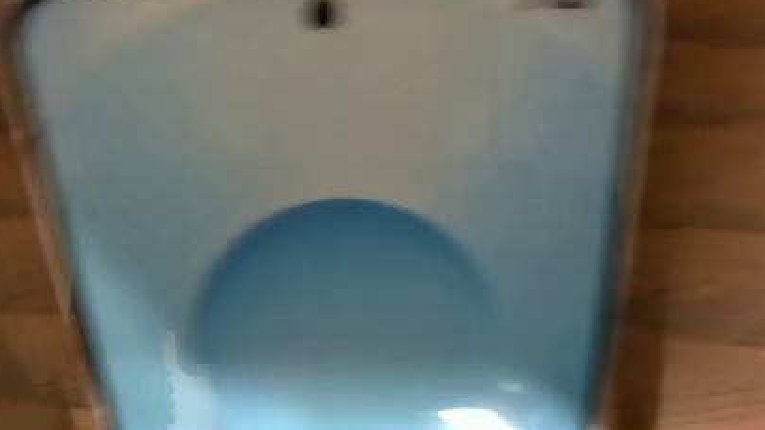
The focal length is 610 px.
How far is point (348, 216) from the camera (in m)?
0.08
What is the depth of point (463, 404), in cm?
9.2
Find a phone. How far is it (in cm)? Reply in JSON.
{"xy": [329, 128], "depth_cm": 7.6}
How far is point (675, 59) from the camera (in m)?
0.07
